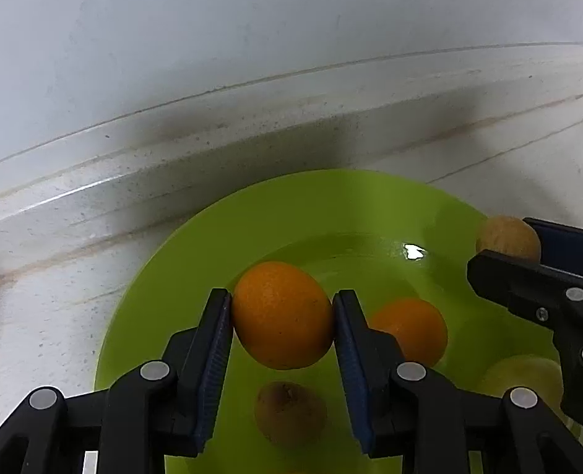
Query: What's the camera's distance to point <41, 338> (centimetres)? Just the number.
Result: 15.3
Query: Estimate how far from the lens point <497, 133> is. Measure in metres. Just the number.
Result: 0.252
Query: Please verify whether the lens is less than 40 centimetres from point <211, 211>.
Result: Yes
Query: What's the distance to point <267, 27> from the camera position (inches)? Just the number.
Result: 5.4
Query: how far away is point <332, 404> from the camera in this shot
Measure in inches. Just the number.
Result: 5.9
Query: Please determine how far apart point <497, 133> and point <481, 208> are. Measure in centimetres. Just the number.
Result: 8.2
